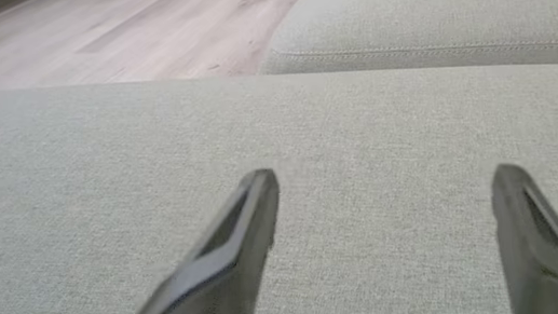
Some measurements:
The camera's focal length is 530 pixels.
- I'm trying to tell which is farther from the camera, the surface at (485,101) or the surface at (322,258).
(A) the surface at (485,101) (B) the surface at (322,258)
- A
- farther from camera: the surface at (91,164) than the surface at (423,138)?
(A) No (B) Yes
- B
- So how far is the surface at (434,106) from the surface at (322,258)?
(A) 5 cm (B) 31 cm (C) 17 cm (D) 10 cm
- C
